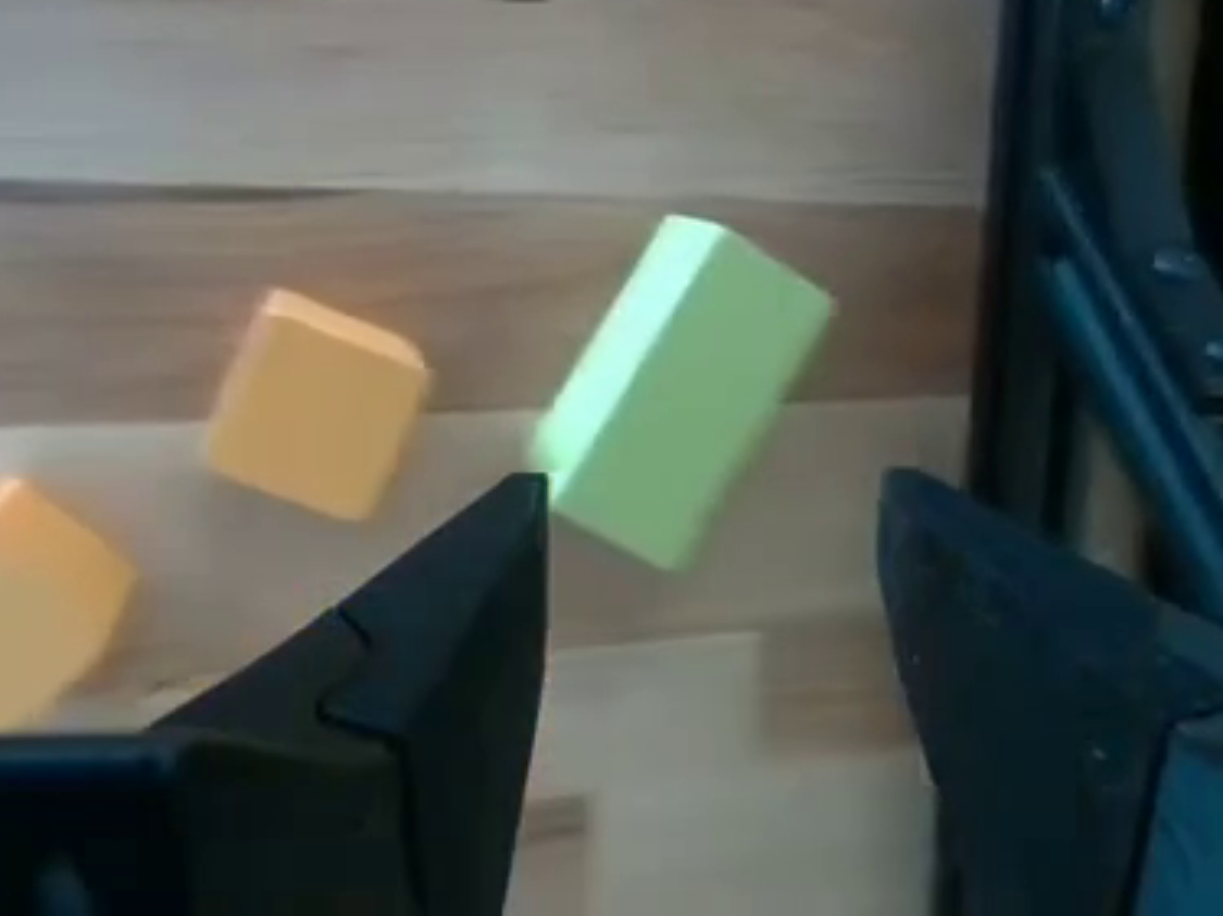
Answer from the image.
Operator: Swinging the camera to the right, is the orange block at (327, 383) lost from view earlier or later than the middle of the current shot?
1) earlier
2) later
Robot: 1) earlier
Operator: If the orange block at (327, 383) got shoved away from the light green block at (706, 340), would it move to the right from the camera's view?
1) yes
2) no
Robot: 2) no
